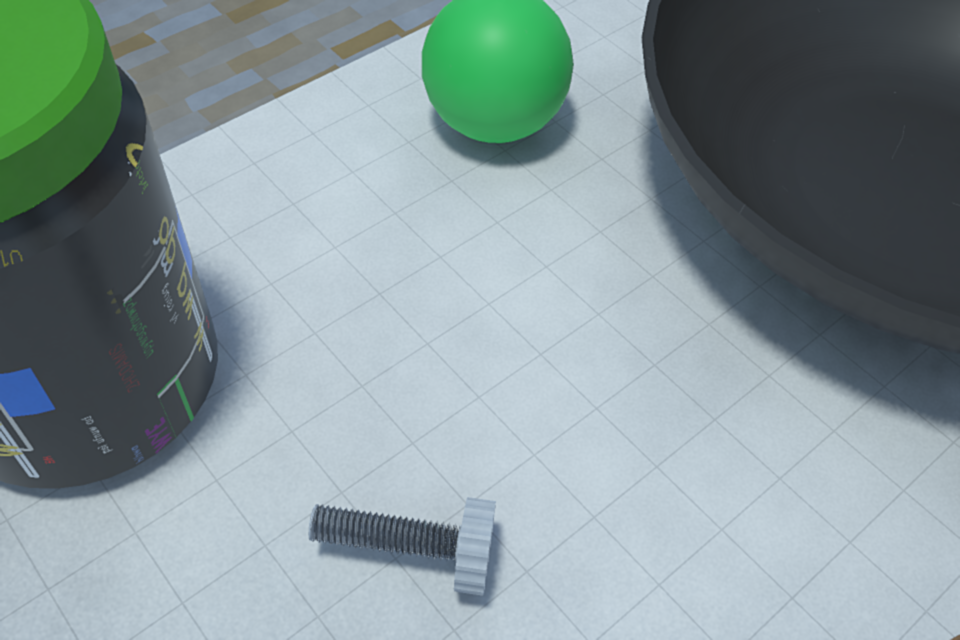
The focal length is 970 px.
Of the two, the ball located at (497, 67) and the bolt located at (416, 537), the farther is the ball.
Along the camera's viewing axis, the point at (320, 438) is 23cm out.
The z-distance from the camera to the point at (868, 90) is 30cm.
